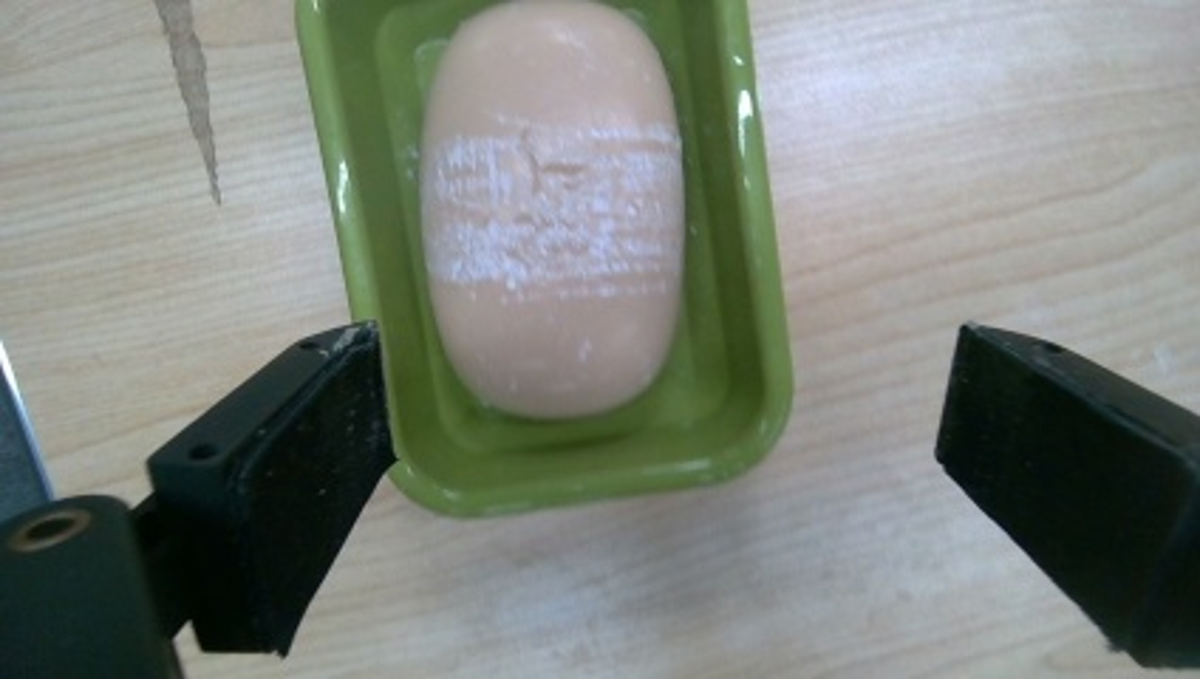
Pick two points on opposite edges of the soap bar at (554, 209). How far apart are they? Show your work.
True size ≈ 5.6 cm
Opposite edges: (423, 209), (683, 209)
Size in pixels = 683 - 423 = 260 px
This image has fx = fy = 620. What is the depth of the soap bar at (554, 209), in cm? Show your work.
Depth = focal length · true size / size in pixels = 620 · 5.6 / 260 = 13.4 cm
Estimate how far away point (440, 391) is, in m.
0.157
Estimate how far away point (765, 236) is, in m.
0.132
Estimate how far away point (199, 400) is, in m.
0.171
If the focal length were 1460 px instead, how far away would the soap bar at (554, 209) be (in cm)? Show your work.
Depth = focal length · true size / size in pixels = 1460 · 5.6 / 260 = 31.4 cm
